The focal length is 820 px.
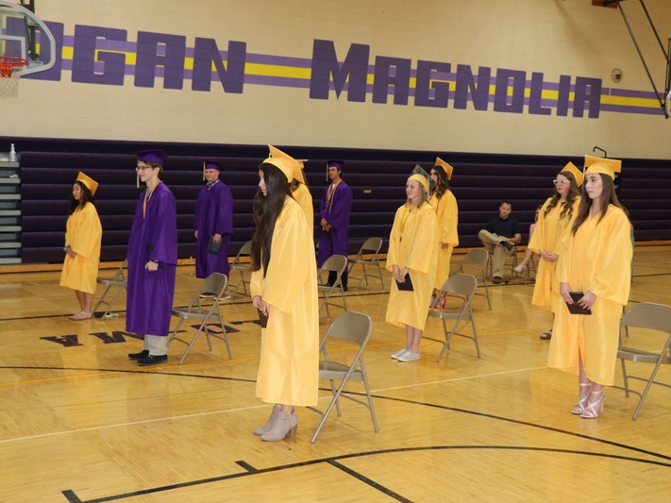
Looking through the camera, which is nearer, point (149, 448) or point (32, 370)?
point (149, 448)

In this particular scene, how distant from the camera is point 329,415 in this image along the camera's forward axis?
19.7 feet

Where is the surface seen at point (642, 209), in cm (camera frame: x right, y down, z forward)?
(727, -101, 1940)

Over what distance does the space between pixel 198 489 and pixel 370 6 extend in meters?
12.5

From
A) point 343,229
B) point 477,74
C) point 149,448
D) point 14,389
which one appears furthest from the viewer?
point 477,74

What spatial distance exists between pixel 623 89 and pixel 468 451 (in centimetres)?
1577

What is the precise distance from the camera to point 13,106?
490 inches

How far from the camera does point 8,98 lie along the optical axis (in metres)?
12.3

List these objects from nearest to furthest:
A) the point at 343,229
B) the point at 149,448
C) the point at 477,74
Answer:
the point at 149,448 → the point at 343,229 → the point at 477,74

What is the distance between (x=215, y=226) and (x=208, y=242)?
25 centimetres

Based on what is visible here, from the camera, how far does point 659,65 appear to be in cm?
1925

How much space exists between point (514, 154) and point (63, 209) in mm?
9503

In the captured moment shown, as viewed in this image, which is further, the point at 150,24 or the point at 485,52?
the point at 485,52

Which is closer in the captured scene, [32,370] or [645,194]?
[32,370]

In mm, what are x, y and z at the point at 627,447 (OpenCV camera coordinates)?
(1933, 1301, 5426)

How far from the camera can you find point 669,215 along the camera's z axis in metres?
19.9

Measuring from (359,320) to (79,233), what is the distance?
4.73 metres

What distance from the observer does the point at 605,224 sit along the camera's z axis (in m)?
5.87

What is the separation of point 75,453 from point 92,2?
9474 millimetres

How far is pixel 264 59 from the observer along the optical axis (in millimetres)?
14429

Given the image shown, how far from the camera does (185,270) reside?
13817mm

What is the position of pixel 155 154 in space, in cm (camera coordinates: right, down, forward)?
(-161, -87, 736)

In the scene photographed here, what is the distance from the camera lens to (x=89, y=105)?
13.0m
